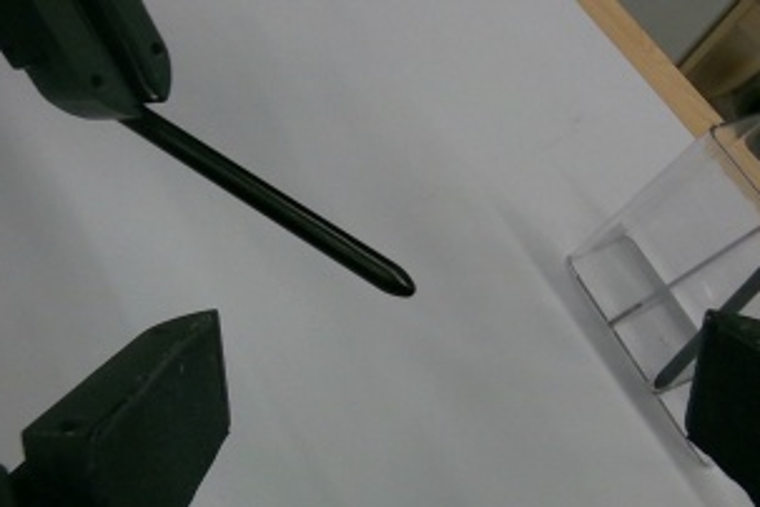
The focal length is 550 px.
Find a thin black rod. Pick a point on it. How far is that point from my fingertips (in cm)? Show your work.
Where the fingertips would meet: at (450, 342), depth ~ 11.2 cm
Thin black rod: at (151, 126), depth ~ 13.6 cm
Ahead = object depth - fingertip depth = 13.6 - 11.2 = 2.4 cm
Right of the fingertips ~ -7.3 cm
Down from the fingertips ~ -5.2 cm
Total distance = sqrt(ahead**2 + right**2 + down**2) = sqrt(2.4**2 + (-7.3)**2 + (-5.2)**2) = 9.3 cm
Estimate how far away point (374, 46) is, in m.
0.323
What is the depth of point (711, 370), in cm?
9.3
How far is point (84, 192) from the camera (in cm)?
22.0
